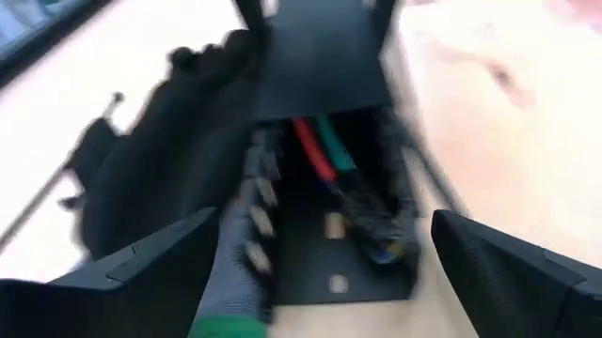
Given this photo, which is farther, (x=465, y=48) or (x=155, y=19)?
(x=155, y=19)

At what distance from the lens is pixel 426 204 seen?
0.413ft

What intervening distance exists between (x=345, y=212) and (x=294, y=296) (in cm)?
3.8

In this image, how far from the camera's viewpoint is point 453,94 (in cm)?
16.9

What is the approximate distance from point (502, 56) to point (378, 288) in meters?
0.17

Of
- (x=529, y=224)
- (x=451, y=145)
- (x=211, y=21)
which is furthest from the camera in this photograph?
(x=211, y=21)

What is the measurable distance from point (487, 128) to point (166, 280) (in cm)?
15.2

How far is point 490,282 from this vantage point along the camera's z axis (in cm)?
7.9

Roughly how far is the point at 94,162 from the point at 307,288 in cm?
13.7

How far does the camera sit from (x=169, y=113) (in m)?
0.17

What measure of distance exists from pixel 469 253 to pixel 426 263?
0.02 metres

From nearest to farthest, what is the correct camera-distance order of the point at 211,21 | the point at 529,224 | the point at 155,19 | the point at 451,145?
the point at 529,224 → the point at 451,145 → the point at 211,21 → the point at 155,19

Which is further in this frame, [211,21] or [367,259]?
[211,21]

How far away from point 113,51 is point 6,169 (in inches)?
6.70

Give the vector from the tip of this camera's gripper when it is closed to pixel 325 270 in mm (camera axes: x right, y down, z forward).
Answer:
(-2, 18, 4)

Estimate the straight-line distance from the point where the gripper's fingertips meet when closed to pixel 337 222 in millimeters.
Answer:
17

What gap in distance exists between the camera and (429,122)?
0.16 metres

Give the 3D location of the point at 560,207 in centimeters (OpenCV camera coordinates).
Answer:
(9.7, 1.3, 11.4)

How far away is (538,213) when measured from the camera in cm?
11.4

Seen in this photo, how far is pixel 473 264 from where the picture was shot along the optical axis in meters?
0.09

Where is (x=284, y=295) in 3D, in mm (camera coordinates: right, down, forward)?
(-7, 45, 110)

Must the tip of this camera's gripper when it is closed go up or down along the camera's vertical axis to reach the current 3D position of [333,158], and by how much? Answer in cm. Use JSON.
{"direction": "up", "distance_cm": 2.5}

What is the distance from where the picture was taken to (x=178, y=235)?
0.08m

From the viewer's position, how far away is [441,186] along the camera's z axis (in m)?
0.13

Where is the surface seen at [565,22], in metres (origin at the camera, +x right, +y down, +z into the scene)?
(0.171, -0.098, 0.197)

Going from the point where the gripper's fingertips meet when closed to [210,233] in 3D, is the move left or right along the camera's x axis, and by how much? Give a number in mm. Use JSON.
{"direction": "left", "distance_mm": 39}

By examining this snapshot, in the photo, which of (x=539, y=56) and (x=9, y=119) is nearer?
(x=539, y=56)
